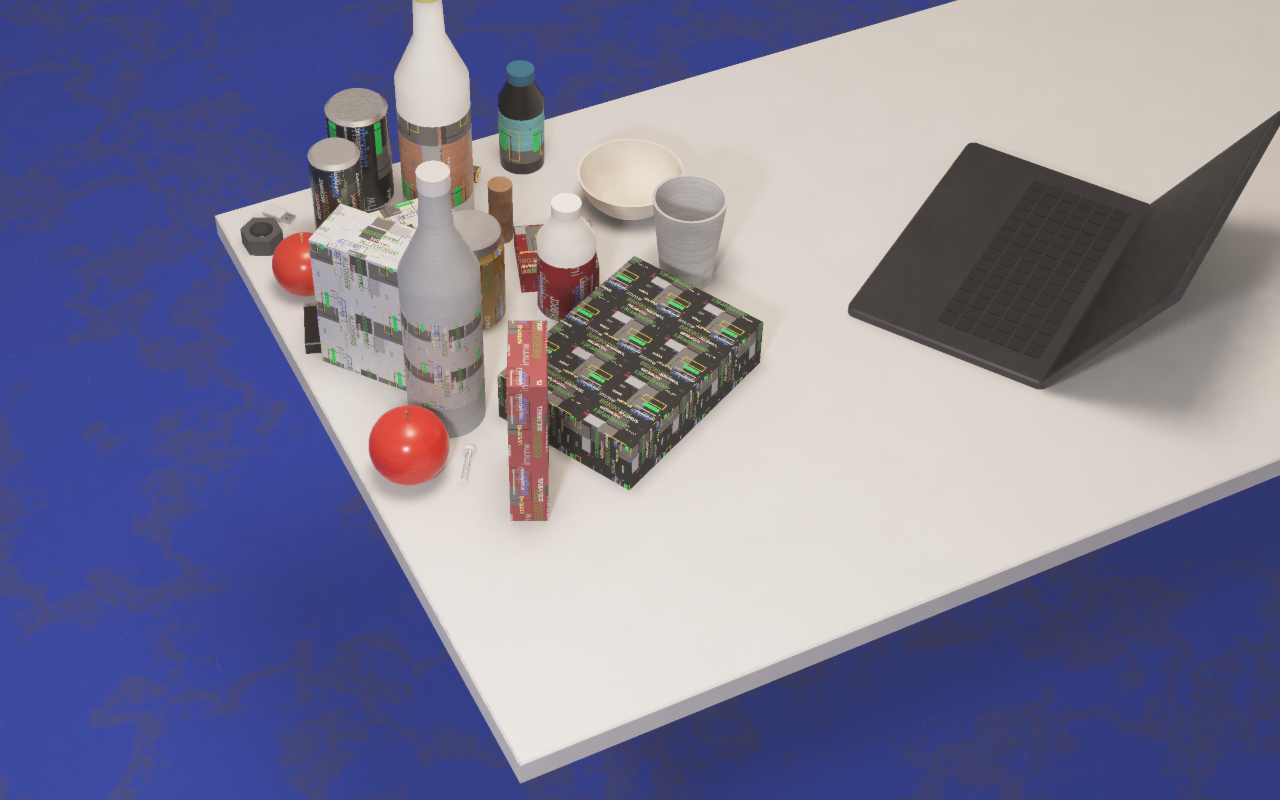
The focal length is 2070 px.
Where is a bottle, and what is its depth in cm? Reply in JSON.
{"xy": [564, 259], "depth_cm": 204.3}
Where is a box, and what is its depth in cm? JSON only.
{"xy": [528, 419], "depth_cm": 183.6}
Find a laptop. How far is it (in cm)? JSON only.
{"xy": [1046, 260], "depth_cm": 219.1}
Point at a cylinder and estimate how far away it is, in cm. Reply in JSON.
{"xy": [501, 205], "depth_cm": 216.9}
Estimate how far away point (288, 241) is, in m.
2.112
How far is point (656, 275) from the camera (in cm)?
209.2
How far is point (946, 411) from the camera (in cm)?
204.8
